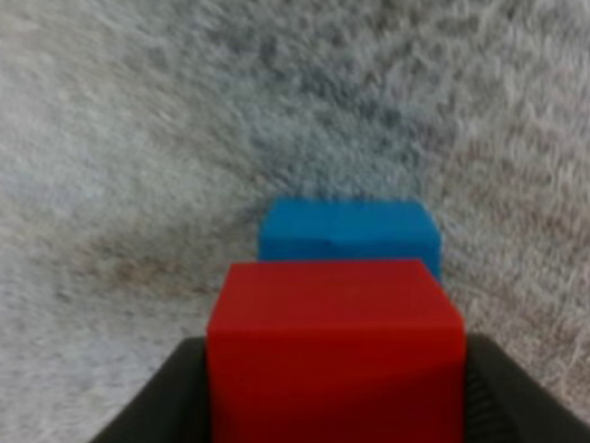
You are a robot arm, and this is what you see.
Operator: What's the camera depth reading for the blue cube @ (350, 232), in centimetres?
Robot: 15.4 cm
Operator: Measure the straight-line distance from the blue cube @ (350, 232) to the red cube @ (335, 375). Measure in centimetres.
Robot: 4.9 cm
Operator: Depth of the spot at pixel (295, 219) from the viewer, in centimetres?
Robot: 16.2 cm
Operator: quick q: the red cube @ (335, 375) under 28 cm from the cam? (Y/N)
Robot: Y
